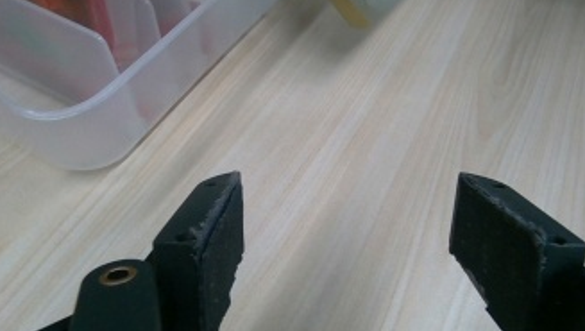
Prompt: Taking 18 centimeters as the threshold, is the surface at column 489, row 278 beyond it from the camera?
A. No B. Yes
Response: A

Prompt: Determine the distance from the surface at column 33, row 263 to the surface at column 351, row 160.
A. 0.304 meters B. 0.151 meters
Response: B

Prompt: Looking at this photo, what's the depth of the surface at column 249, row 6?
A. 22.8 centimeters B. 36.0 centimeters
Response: A

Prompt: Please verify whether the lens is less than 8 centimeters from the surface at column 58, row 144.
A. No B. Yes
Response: A

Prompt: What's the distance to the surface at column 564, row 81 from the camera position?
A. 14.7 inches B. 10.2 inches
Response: B

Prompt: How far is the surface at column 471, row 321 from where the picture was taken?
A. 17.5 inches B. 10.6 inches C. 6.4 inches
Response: C

